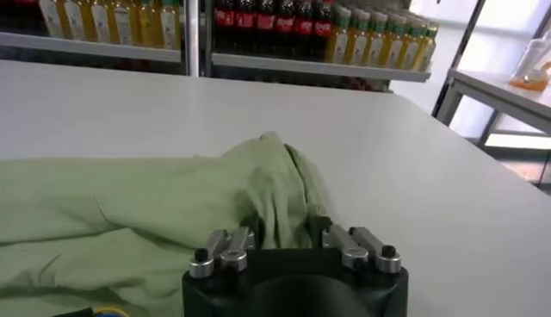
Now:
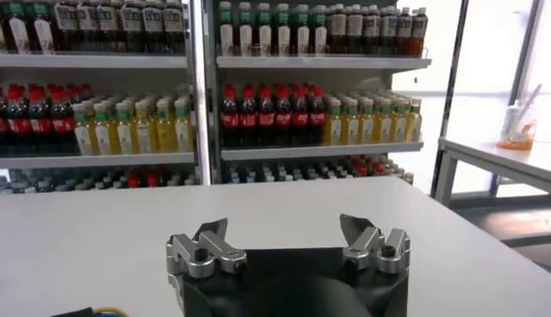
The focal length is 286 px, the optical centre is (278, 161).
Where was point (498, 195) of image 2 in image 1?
[487, 143]
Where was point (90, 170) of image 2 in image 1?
[64, 57]
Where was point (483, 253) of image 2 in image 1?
[483, 174]
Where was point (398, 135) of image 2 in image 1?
[406, 62]
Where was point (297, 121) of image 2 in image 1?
[299, 29]
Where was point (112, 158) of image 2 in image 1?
[86, 44]
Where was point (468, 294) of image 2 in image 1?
[463, 207]
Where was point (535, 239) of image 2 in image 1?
hidden
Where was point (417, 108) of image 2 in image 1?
[433, 32]
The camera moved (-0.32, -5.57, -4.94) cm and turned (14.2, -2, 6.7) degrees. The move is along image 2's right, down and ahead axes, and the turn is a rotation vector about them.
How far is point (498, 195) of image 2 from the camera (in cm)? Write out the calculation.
In image 1: (487, 143)
Lens distortion: small
With the camera's turn undone = (487, 143) rotated by (-14.2, 2, -6.7) degrees = (504, 189)
Disparity in x = 504 − 498 = 6 px, too small to triangulate
Depth by eye ≈ 222.7 cm
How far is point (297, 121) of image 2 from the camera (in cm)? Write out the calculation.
In image 1: (299, 29)
Lens distortion: small
With the camera's turn undone = (299, 29) rotated by (-14.2, 2, -6.7) degrees = (297, 105)
Disparity in y = 105 − 121 = -16 px
Pixels from centre = 105 − 161 = -56 px
Depth = (focal length × move down − pixels from centre × move ahead) / disparity = (286 × (-5.57) − (-56) × (-4.94)) / (-16) = (-1593.02 − 276.64) / (-16) = -1869.66 / (-16) = 116.9 cm
